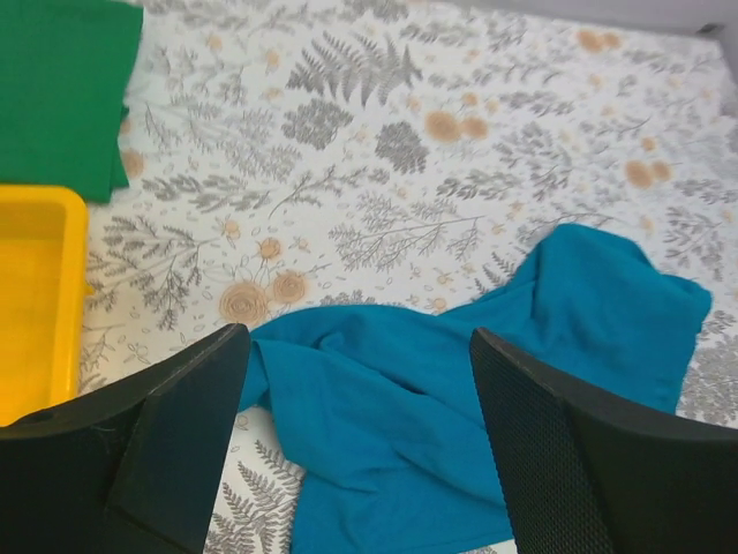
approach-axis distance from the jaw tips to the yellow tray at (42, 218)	15.6 centimeters
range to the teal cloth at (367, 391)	34.1 centimeters
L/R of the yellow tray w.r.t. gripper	Left
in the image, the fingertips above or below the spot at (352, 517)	Above
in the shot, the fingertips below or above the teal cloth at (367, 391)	Above
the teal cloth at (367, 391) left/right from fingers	0.6 centimeters right
